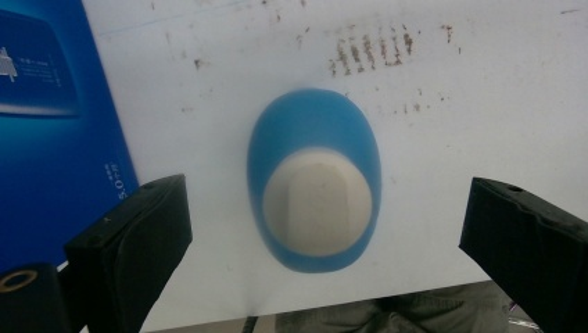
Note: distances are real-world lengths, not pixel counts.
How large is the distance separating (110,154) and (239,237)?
0.136 m

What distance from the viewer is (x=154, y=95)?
10.55 inches

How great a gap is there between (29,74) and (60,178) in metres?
0.068

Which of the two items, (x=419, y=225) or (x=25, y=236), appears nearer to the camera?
(x=25, y=236)

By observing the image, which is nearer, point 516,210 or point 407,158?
point 516,210

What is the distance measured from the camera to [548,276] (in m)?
0.067

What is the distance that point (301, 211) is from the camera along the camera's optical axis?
81 mm

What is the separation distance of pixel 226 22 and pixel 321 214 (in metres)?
0.228

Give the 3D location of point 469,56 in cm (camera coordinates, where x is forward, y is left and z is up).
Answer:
(25.3, -14.9, 9.4)

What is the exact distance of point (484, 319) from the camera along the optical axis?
1.370 feet

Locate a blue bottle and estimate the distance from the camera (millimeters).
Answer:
(315, 181), 78 millimeters

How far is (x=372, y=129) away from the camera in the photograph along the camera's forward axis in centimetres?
26.9

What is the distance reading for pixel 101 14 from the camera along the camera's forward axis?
25.5 centimetres

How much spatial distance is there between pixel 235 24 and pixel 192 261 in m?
0.228

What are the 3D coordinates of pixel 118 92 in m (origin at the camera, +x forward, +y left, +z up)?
(0.268, 0.158, 0.067)

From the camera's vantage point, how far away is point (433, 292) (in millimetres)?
435

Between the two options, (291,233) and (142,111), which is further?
(142,111)

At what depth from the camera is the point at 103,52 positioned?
0.261m
